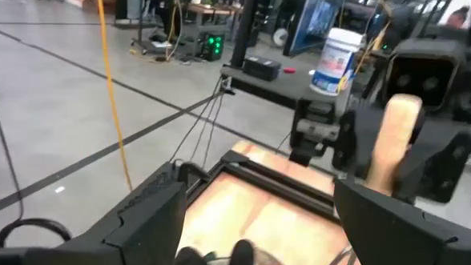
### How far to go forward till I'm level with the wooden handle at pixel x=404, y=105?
about 5.0 cm

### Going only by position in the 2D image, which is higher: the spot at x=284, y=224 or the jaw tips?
the jaw tips

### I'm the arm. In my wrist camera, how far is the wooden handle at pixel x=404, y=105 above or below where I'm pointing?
up 2.6 cm

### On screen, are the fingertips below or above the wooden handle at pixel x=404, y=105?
below

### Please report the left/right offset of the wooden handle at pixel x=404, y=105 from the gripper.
right 8.7 cm

